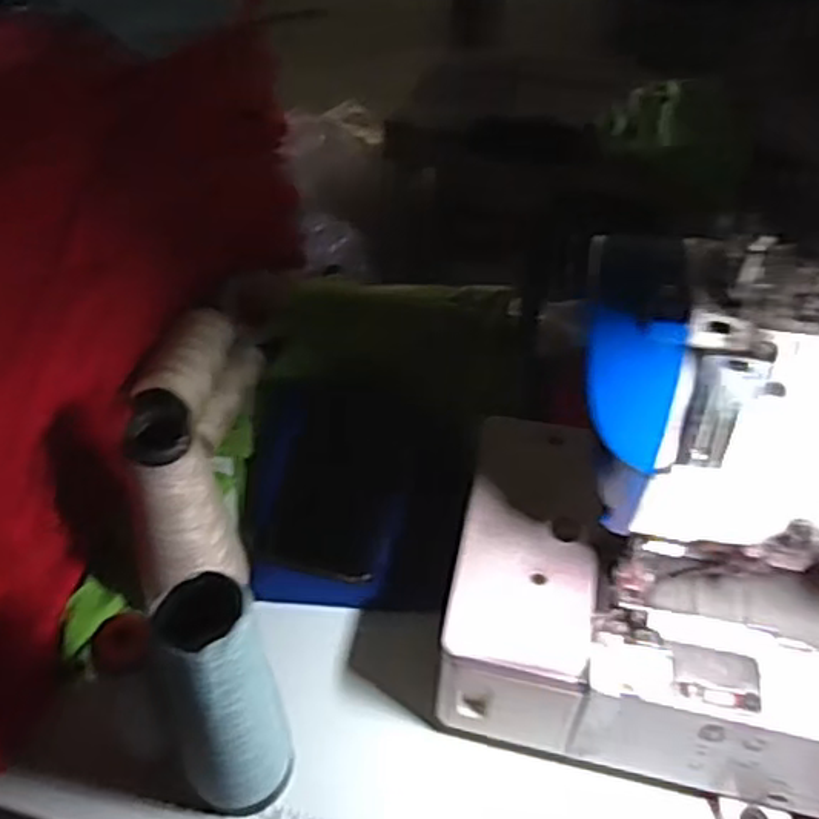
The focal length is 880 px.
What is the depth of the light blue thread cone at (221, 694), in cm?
48.1
